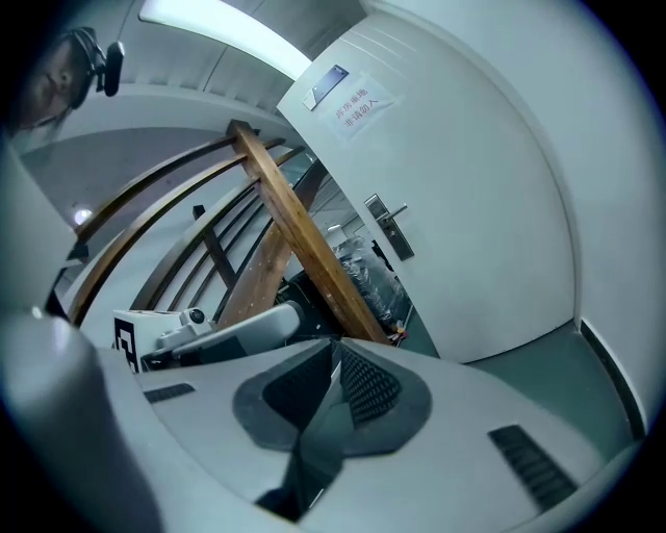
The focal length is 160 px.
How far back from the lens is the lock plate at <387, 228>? Roughly 28.2 in
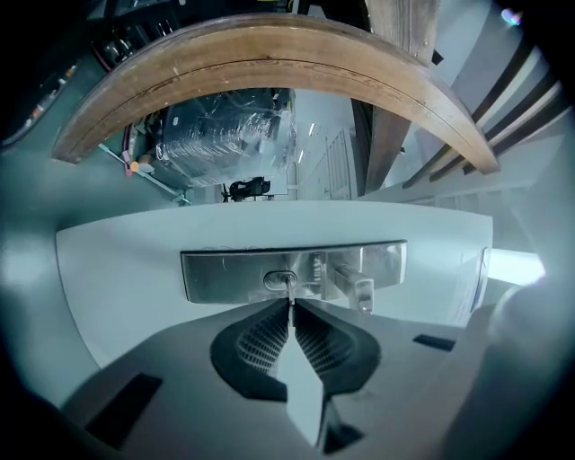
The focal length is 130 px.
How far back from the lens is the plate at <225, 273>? Roughly 6.1 in
